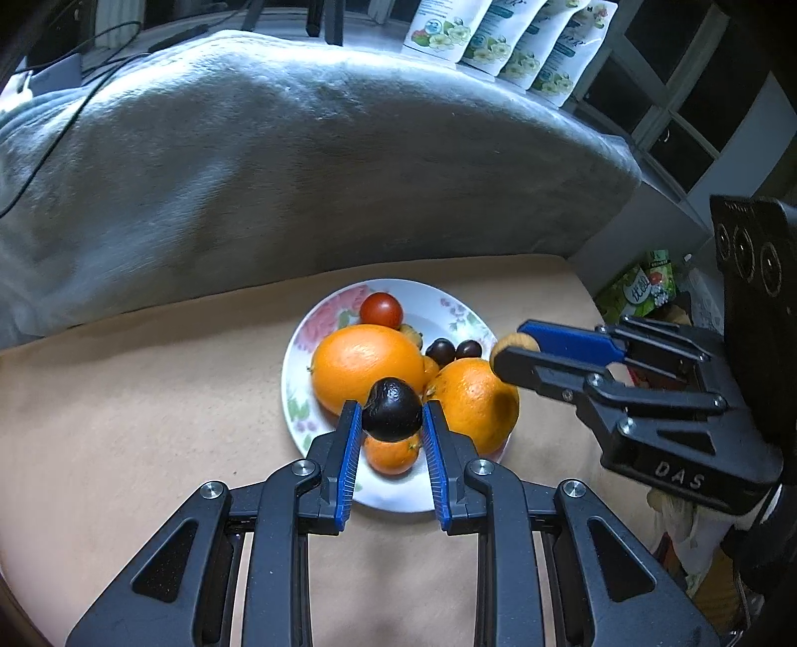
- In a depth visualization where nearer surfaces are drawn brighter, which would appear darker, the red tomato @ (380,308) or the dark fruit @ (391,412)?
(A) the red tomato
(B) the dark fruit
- (A)
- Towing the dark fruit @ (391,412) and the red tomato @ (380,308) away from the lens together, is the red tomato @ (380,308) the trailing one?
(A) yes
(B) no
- (B)
